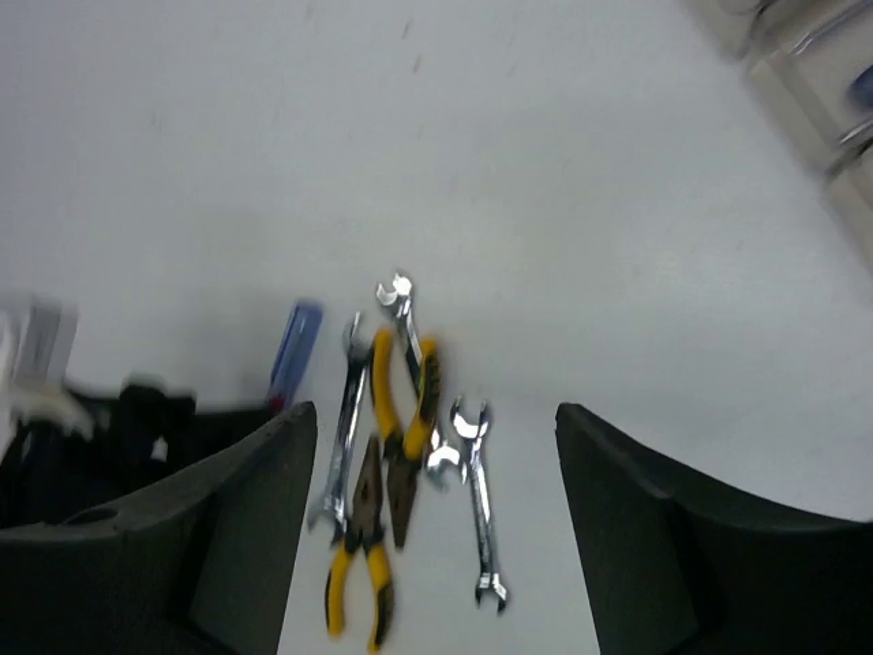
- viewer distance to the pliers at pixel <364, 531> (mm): 399
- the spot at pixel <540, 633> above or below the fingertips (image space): below
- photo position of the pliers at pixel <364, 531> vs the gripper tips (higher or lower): lower
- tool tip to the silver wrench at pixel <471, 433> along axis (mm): 113
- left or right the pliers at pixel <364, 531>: left
